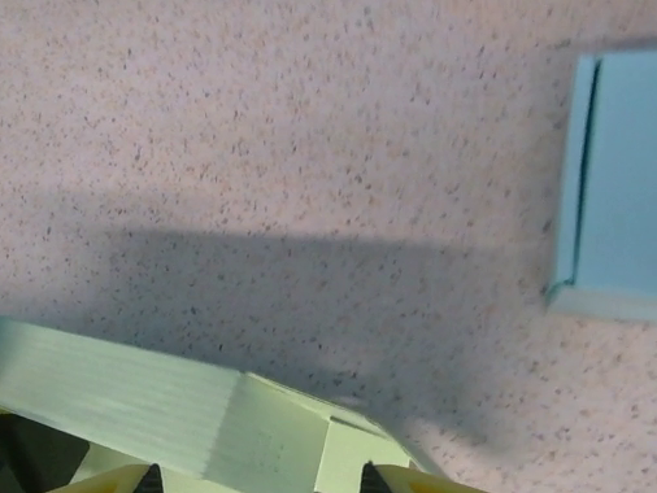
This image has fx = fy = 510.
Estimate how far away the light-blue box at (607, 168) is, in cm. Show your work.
True size ≈ 11.1 cm
Edges: (607, 53), (607, 317)
Apparent size = 317 − 53 = 264 px
Distance = focal length × true size / apparent size = 510 × 11.1 / 264 = 21.4 cm
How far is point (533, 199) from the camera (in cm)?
25.1
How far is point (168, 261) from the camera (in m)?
0.324
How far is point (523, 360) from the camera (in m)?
0.241
